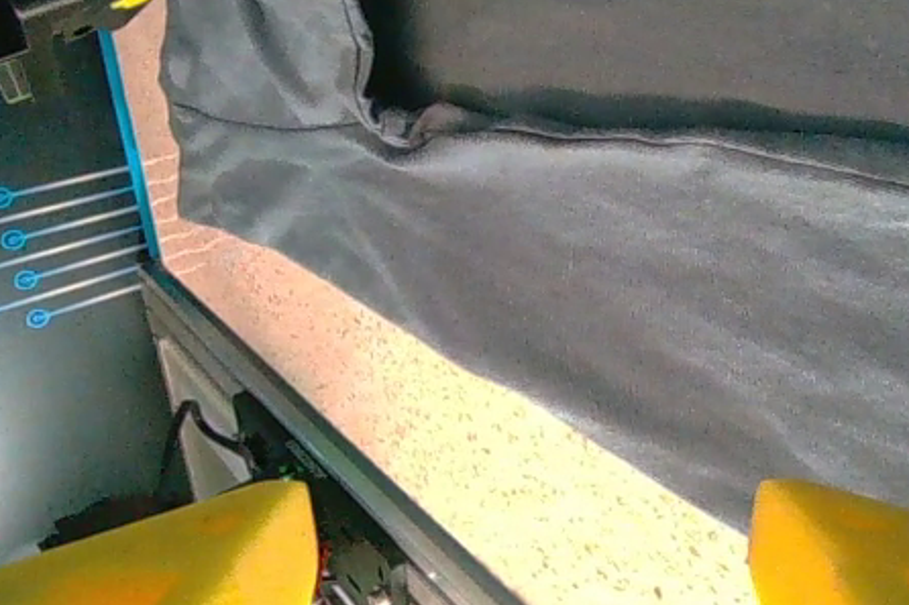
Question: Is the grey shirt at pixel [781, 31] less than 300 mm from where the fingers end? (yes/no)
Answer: Yes

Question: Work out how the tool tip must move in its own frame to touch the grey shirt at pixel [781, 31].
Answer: 55 mm right, 33 mm up, 105 mm forward

